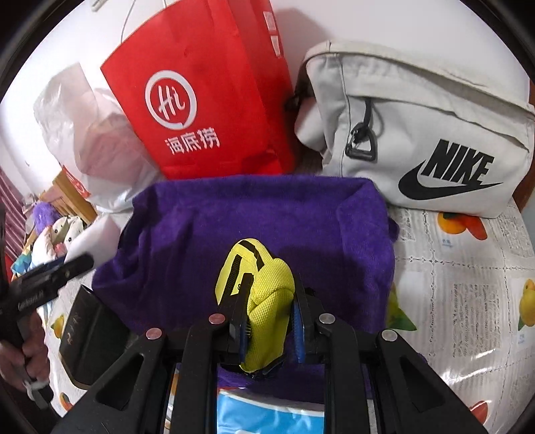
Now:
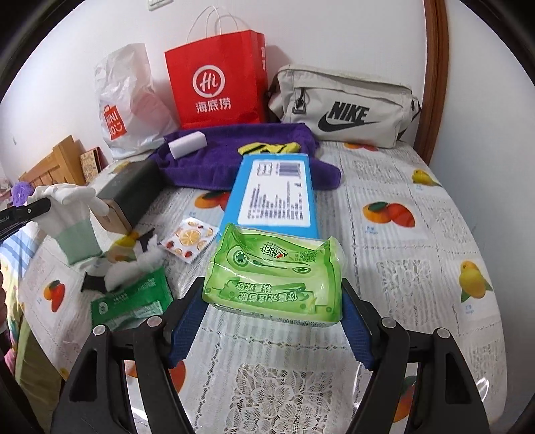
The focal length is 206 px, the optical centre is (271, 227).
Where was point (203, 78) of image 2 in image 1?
[160, 97]
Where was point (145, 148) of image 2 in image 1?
[122, 208]
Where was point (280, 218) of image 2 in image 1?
out of view
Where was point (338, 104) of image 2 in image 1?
[444, 146]
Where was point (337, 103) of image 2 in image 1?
[443, 145]
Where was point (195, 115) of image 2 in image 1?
[171, 158]
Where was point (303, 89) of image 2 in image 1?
[369, 101]
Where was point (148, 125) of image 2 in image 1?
[113, 181]
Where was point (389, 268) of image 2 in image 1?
out of view
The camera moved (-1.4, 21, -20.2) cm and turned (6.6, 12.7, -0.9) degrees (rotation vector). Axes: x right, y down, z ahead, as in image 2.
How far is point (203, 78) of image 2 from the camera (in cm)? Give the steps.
In image 1: (160, 97)
Lens distortion: too large to triangulate
Depth ≈ 37.5 cm
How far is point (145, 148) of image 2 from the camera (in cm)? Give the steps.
In image 1: (122, 208)
Lens distortion: too large to triangulate
Depth ≈ 46.4 cm
